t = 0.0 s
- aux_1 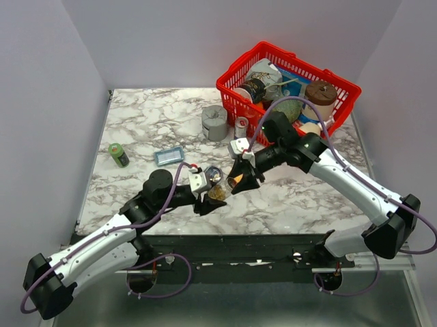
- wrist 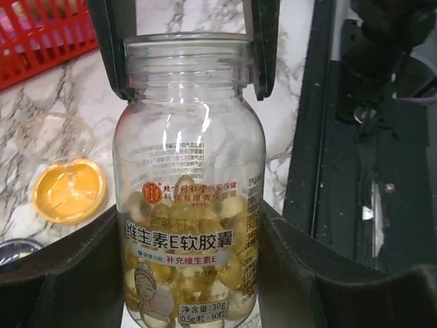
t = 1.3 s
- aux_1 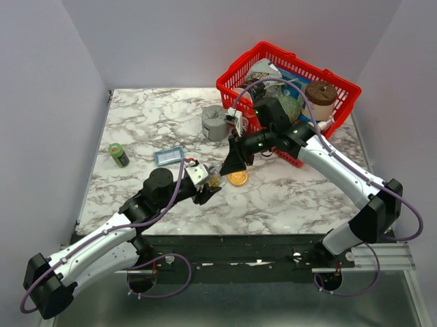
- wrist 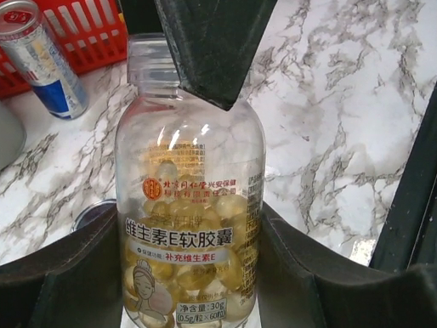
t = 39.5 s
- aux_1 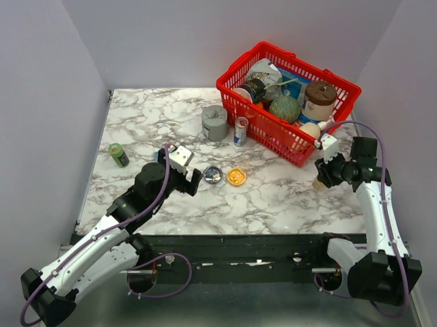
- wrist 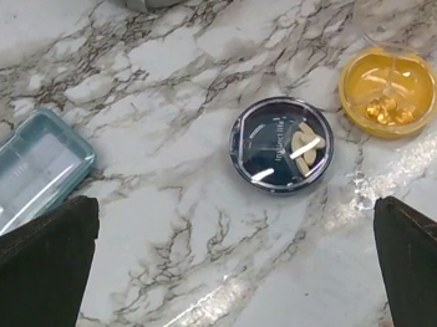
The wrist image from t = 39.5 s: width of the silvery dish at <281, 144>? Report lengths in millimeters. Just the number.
73
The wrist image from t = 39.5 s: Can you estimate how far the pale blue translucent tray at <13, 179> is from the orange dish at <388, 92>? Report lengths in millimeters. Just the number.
291
